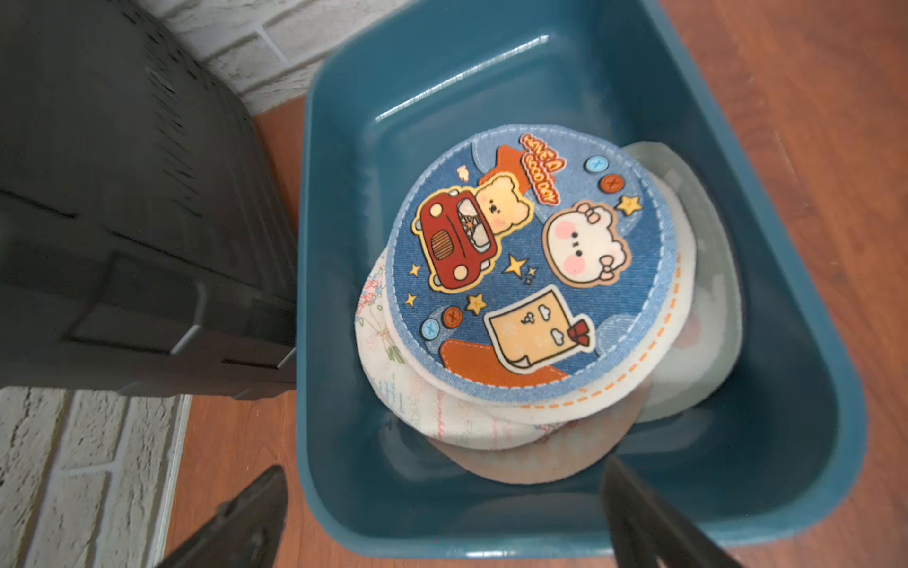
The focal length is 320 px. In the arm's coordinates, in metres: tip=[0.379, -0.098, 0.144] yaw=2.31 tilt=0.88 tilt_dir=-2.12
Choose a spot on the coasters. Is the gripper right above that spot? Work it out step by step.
Coasters: pixel (530, 276)
Where the gripper would land: (507, 445)
Gap right in the image ≈ 0.025 m
Gap up in the image ≈ 0.091 m
Image right, in the arm's axes = (cos(yaw), sin(yaw)) = (cos(2.31), sin(2.31)) = (-0.674, 0.739)
Image up, in the arm's axes = (-sin(yaw), cos(yaw)) = (-0.739, -0.674)
Move = gap right × image right + gap up × image up = 0.025 × (-0.674, 0.739) + 0.091 × (-0.739, -0.674) = (-0.084, -0.043) m
New position = tip + move = (0.379, -0.098) + (-0.084, -0.043) = (0.295, -0.141) m
Distance to move = √((-0.084)² + (-0.043)²) = 0.094 m
Lined up (within 0.02 m)? 0.094 ≥ 0.02, so no
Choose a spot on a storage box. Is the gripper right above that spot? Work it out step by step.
Storage box: pixel (811, 373)
Where the gripper would land: (507, 445)
Gap right in the image ≈ 0.128 m
Gap up in the image ≈ 0.029 m
Image right, in the arm's axes = (cos(yaw), sin(yaw)) = (cos(2.31), sin(2.31)) = (-0.674, 0.739)
Image up, in the arm's axes = (-sin(yaw), cos(yaw)) = (-0.739, -0.674)
Move = gap right × image right + gap up × image up = 0.128 × (-0.674, 0.739) + 0.029 × (-0.739, -0.674) = (-0.108, 0.075) m
New position = tip + move = (0.379, -0.098) + (-0.108, 0.075) = (0.271, -0.023) m
Distance to move = √((-0.108)² + 0.075²) = 0.131 m
Lined up (within 0.02 m)? 0.131 ≥ 0.02, so no
